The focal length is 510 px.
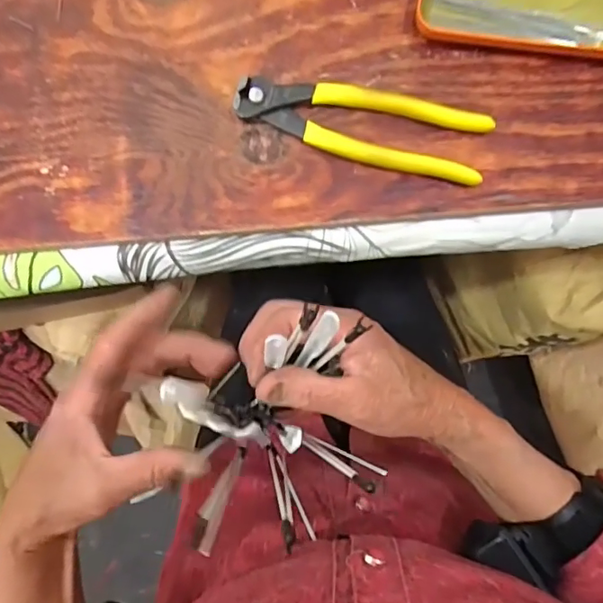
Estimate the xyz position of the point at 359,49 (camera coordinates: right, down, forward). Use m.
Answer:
(0.040, -0.172, 0.352)

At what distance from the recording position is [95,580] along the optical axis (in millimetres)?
1030

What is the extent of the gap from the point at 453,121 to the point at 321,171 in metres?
0.091

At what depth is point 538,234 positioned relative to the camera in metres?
0.355

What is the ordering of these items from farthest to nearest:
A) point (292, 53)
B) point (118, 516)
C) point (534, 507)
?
point (118, 516) → point (292, 53) → point (534, 507)

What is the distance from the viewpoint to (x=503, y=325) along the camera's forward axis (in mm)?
602

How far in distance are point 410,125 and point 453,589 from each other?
274mm

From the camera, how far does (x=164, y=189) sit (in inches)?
13.84

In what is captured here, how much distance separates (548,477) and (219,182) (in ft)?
0.926

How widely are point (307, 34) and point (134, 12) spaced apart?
0.412 feet

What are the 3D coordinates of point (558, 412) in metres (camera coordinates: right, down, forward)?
(0.427, 0.185, 0.854)

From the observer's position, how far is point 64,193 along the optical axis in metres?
0.354

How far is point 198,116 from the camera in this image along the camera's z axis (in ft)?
1.164

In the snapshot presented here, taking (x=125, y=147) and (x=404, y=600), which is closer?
(x=404, y=600)

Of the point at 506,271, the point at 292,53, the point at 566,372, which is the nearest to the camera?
the point at 292,53

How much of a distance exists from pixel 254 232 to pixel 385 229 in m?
0.090

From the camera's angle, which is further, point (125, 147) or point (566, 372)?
point (566, 372)

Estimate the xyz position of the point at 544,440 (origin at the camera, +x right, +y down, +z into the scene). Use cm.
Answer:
(47.8, 27.4, 101.2)

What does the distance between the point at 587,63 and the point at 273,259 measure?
0.816 feet

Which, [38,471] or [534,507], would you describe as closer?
[38,471]

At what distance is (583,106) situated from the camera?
0.338 metres

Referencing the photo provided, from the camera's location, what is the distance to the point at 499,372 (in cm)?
105.9

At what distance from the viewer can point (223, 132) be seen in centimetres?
35.1
